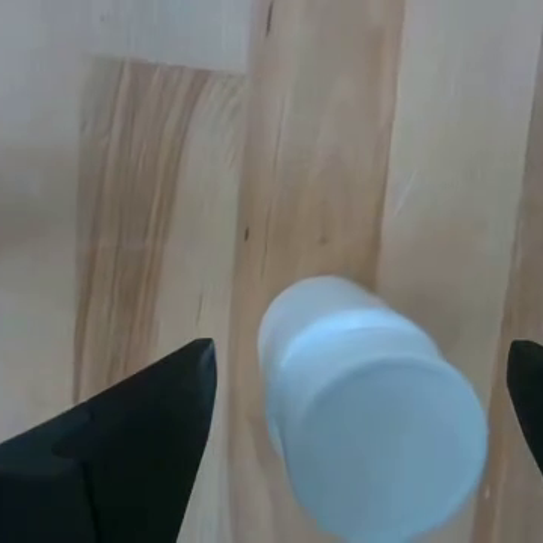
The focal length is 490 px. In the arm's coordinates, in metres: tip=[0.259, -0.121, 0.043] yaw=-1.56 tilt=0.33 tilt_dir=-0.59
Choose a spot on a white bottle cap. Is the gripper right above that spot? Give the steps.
White bottle cap: pixel (374, 414)
Going straight down, the gripper lands at: (365, 361)
Offset right in the picture ≈ -0.008 m
Offset up in the picture ≈ 0.000 m
Picture right, in the arm's axes = (cos(yaw), sin(yaw)) = (cos(-1.56), sin(-1.56)) = (0.011, -1.000)
Picture up, in the arm's axes = (-sin(yaw), cos(yaw)) = (1.000, 0.011)
Move = offset right × picture right + offset up × picture up = -0.008 × (0.011, -1.000) + 0.000 × (1.000, 0.011) = (0.000, 0.008) m
Target = tip + move = (0.259, -0.121) + (0.000, 0.008) = (0.259, -0.113) m
Length of the move = √(0.000² + 0.008²) = 0.008 m
Lined up (within 0.02 m)? 0.008 < 0.02, so yes
